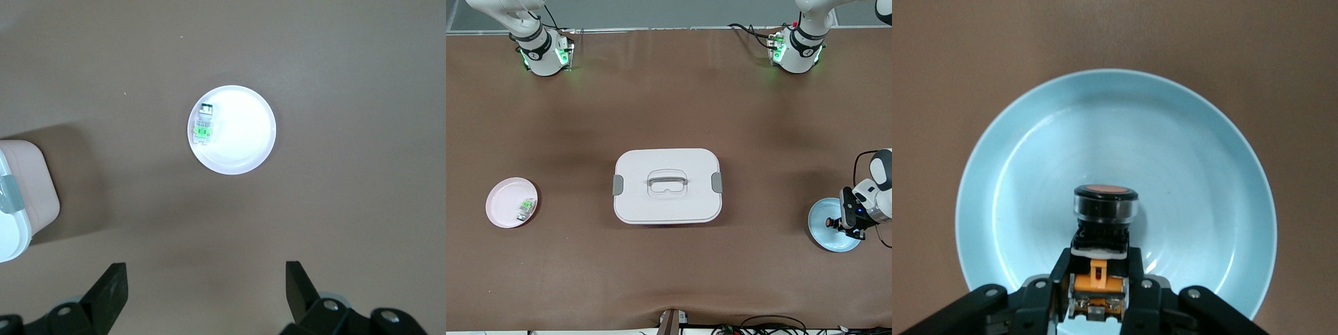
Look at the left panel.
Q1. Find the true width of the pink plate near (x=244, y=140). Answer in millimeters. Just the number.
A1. 186

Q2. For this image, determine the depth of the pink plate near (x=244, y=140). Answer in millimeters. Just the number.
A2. 581

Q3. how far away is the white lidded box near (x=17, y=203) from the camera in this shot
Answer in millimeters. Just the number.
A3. 466

